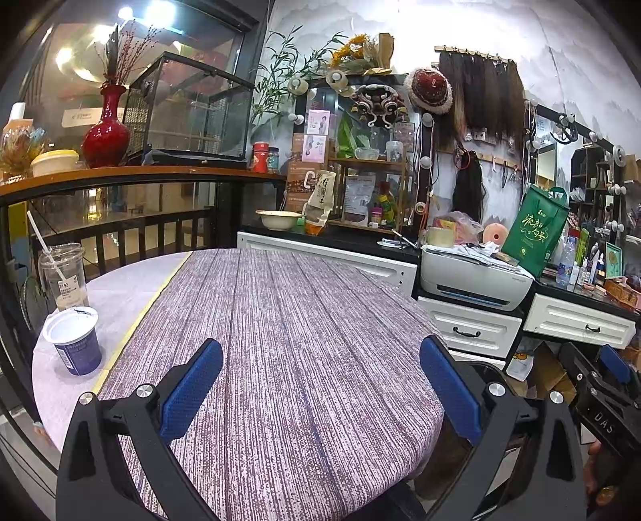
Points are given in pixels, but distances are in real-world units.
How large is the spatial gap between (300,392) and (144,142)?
0.980 m

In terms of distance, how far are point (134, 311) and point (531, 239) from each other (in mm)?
1182

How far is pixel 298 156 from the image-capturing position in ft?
3.794

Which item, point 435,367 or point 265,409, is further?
point 265,409

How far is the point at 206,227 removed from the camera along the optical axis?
5.256 ft

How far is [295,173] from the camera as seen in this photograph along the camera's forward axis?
1.192m

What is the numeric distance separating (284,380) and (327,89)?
1.424 metres

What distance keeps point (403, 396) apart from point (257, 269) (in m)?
0.479

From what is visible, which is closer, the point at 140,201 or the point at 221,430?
the point at 221,430

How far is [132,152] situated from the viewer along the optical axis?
2.325ft

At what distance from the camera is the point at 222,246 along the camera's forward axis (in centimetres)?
158.6

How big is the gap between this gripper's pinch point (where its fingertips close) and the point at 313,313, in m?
0.302

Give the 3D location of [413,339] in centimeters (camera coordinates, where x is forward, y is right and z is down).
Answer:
(36.7, 14.9, 11.3)

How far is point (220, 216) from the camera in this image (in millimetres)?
1552

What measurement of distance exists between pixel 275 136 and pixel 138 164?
892 millimetres

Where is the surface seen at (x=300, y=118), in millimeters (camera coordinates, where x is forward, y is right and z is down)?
(1196, -117, -851)

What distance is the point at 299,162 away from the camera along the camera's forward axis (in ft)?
3.818

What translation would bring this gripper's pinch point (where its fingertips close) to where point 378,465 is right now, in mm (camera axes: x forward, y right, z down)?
(29, 50, 135)

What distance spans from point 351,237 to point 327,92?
879 millimetres

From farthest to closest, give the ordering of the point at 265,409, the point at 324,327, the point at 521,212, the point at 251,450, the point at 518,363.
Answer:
1. the point at 518,363
2. the point at 521,212
3. the point at 324,327
4. the point at 265,409
5. the point at 251,450

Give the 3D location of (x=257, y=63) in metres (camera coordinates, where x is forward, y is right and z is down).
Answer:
(1.192, -0.436, -1.391)

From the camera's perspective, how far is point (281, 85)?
45.84 inches

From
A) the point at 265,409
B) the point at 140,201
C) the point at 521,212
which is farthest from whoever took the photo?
the point at 140,201

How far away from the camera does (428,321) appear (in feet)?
1.407

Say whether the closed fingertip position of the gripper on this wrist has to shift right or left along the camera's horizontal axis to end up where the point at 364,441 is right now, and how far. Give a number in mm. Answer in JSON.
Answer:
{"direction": "right", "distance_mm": 41}

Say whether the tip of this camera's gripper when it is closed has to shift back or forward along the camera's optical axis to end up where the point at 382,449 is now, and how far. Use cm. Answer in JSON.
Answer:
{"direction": "forward", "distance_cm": 4.6}

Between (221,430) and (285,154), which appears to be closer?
(221,430)
